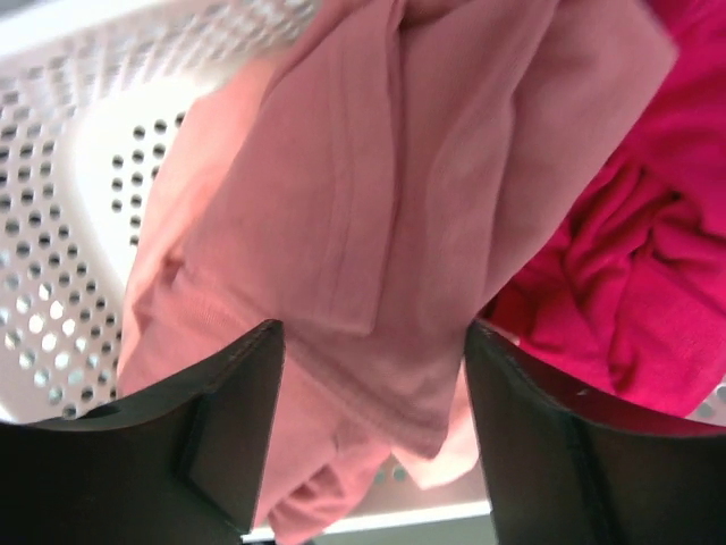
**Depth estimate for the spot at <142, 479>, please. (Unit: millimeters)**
61 millimeters.

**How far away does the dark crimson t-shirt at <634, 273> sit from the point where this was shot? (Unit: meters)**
0.172 meters.

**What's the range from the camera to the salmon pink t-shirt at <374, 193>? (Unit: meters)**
0.130 meters.

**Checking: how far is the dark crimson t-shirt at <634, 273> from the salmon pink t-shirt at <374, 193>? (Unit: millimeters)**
113 millimeters.

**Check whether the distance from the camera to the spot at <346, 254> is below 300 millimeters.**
Yes.

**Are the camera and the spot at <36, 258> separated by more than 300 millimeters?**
No.

